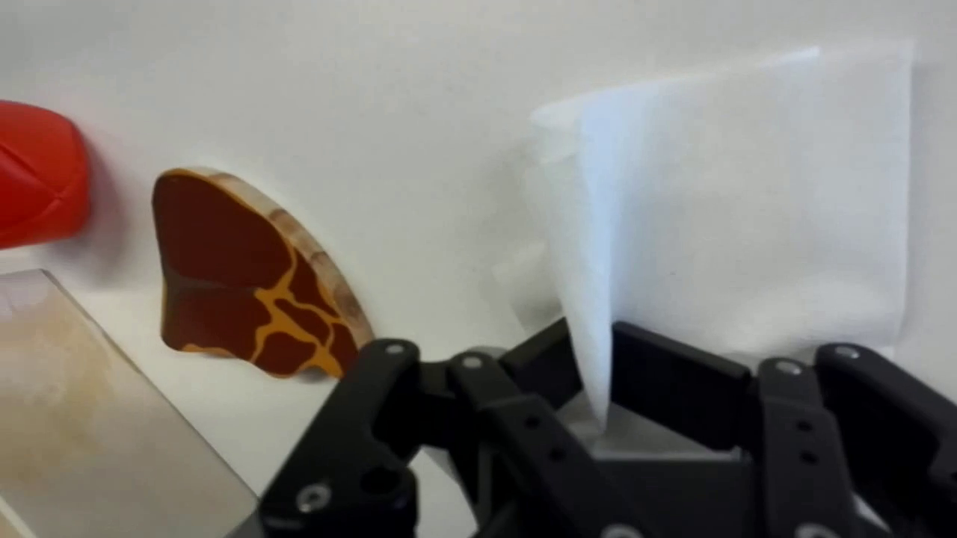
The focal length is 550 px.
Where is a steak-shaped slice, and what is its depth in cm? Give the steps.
Location: (223, 262)
Opposite edges: (237, 358), (277, 206)
Size in pixels = sqrt((277 - 237)^2 + (358 - 206)^2) = 157 px
Actual size: about 5.4 cm
Distance = focal length * actual size / size in pixels = 550 * 5.4 / 157 = 18.9 cm
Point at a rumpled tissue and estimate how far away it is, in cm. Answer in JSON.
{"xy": [747, 195], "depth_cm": 13.4}
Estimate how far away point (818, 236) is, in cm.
13.1
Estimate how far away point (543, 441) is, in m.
0.092
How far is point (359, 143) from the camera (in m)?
0.165
